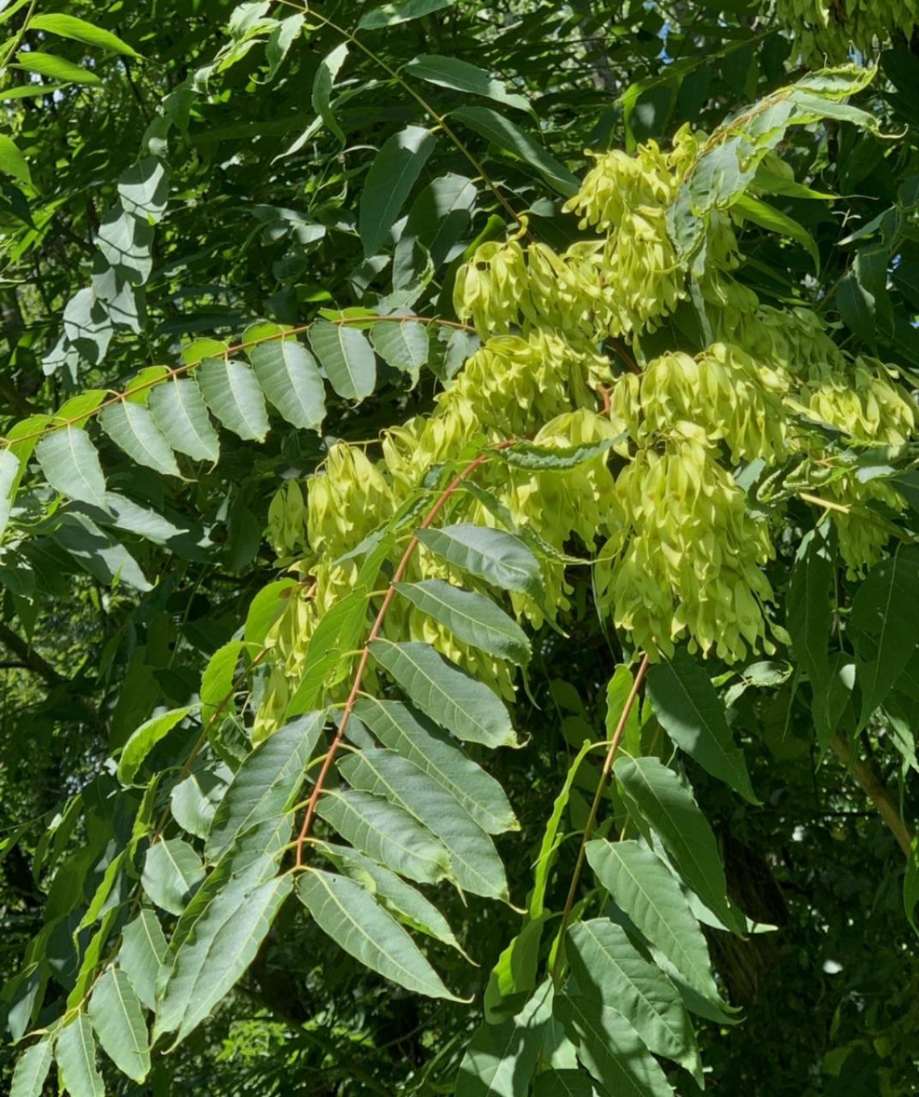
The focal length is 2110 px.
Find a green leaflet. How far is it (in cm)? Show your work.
Location: (812, 619)
Opposite edges: (811, 531), (824, 748)
Apparent span = sqrt((824 - 811)^2 + (748 - 531)^2) = 217 px
Real span: about 12.8 cm
Depth = focal length * real span / apparent span = 2110 * 12.8 / 217 = 124.5 cm
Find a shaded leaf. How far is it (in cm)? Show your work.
Location: (368, 932)
Opposite edges: (301, 875), (459, 1000)
Apparent span = sqrt((459 - 301)^2 + (1000 - 875)^2) = 201 px
Real span: about 9.7 cm
Depth = focal length * real span / apparent span = 2110 * 9.7 / 201 = 101.8 cm
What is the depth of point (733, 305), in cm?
126.0
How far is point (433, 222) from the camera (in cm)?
148.2
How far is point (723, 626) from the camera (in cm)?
111.3
